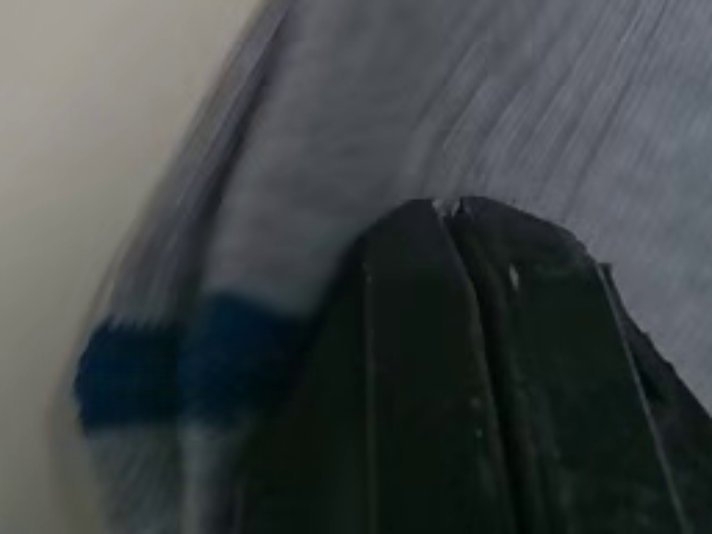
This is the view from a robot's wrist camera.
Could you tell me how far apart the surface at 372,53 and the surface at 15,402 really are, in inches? 1.8
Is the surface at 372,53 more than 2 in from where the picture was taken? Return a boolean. true
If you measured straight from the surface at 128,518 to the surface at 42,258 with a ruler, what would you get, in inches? 1.0
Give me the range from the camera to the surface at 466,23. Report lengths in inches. 4.2
